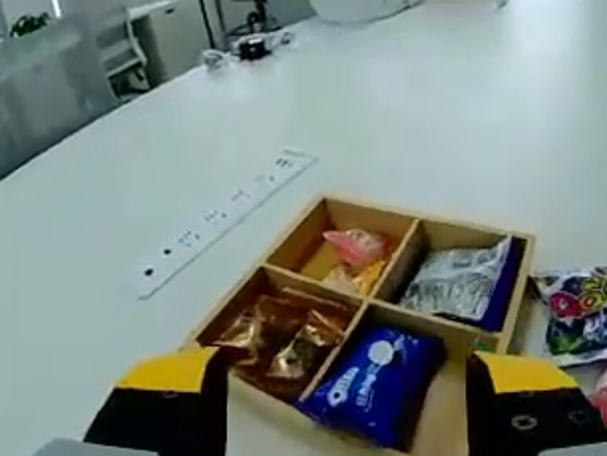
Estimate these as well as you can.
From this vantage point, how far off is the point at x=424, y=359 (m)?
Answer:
About 0.254 m.
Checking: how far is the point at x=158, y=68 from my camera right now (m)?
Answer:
About 2.971 m.
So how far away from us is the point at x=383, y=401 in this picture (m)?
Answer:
About 0.207 m.
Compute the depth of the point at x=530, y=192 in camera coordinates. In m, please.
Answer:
About 0.400 m.
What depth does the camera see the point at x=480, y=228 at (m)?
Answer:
About 0.315 m.
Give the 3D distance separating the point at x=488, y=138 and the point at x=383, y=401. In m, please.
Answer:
About 0.407 m.
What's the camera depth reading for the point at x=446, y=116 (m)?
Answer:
About 0.560 m.
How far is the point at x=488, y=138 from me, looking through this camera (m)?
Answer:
About 0.496 m.
